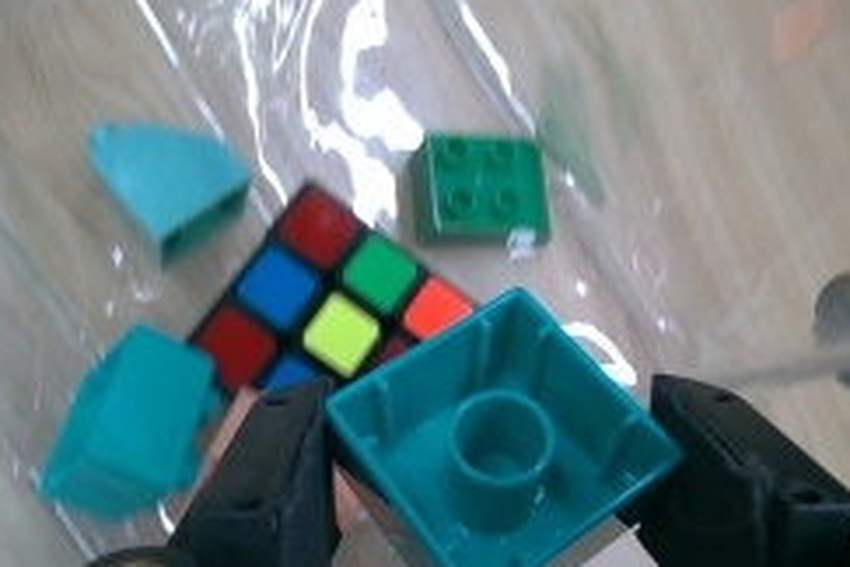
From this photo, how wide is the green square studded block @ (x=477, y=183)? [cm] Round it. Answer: 4
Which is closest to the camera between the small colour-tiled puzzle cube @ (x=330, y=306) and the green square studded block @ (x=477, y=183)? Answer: small colour-tiled puzzle cube
